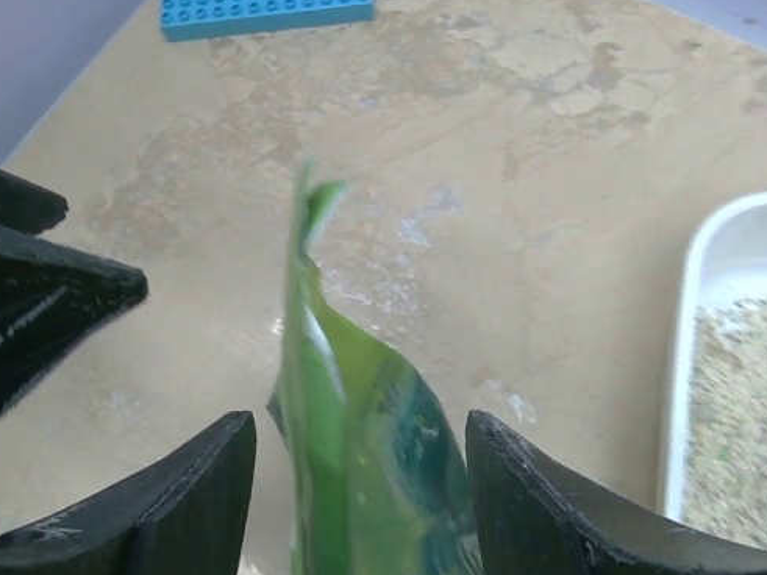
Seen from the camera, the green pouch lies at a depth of 14.0 cm.
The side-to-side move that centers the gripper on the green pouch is 0.5 cm to the left.
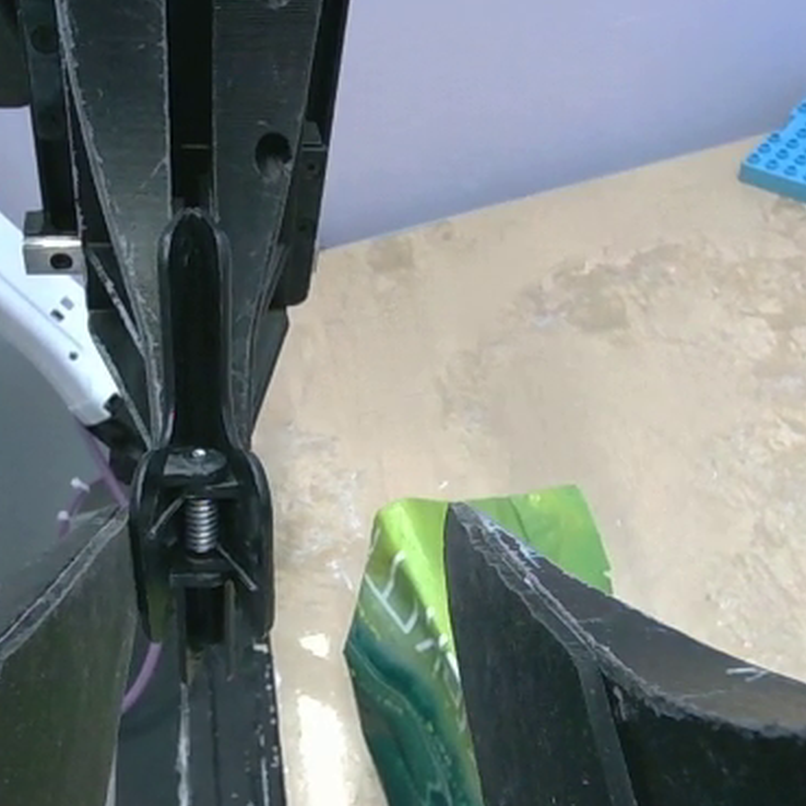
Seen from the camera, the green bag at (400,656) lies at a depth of 39.8 cm.
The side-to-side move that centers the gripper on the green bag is 4.8 cm to the right.
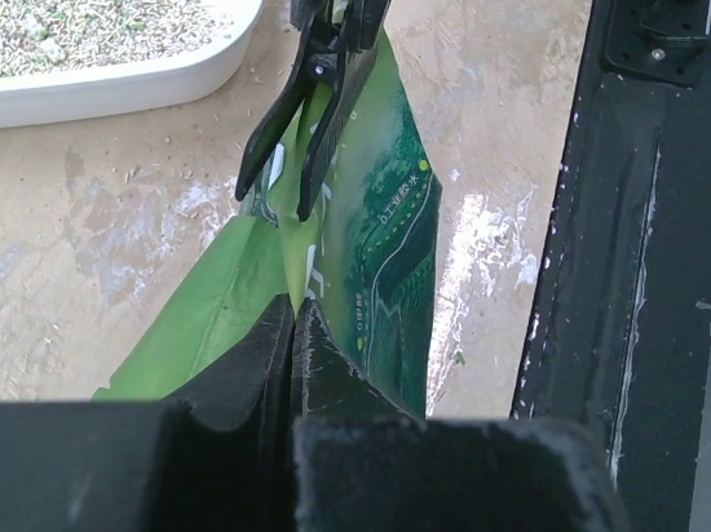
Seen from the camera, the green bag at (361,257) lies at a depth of 21.2 cm.
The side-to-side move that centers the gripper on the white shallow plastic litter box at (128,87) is 11.0 cm to the left.
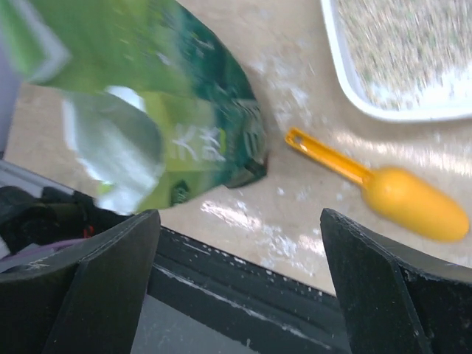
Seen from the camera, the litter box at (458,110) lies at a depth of 27.0 cm.
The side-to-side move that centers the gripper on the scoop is 16.5 cm to the right.
